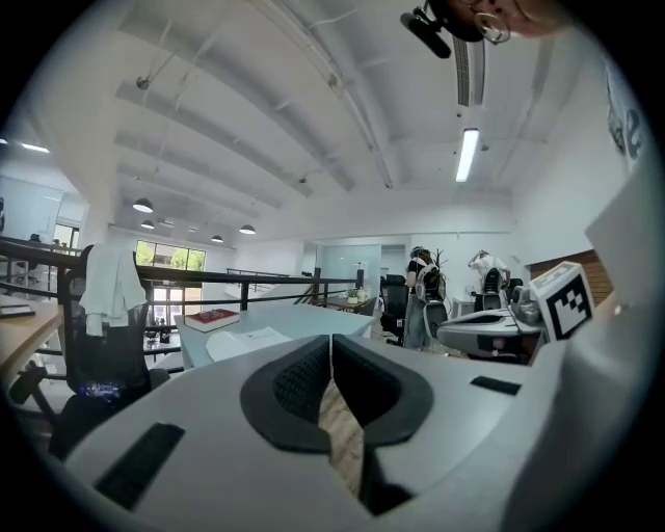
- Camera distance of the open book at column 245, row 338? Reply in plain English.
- In camera coordinates, the open book at column 245, row 338 has a depth of 0.61 m.
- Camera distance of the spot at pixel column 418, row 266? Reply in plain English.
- In camera coordinates, the spot at pixel column 418, row 266 has a depth of 1.78 m.
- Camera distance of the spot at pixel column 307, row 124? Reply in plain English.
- In camera coordinates, the spot at pixel column 307, row 124 has a depth of 2.28 m.
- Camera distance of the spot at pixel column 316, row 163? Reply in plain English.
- In camera coordinates, the spot at pixel column 316, row 163 has a depth of 3.48 m.
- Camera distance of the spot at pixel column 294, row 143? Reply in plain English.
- In camera coordinates, the spot at pixel column 294, row 143 has a depth of 2.83 m.
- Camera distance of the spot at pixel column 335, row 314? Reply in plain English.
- In camera coordinates, the spot at pixel column 335, row 314 has a depth of 1.28 m.
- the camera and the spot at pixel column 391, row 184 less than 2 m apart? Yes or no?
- No.
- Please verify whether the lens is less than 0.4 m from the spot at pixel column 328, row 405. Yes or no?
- No.
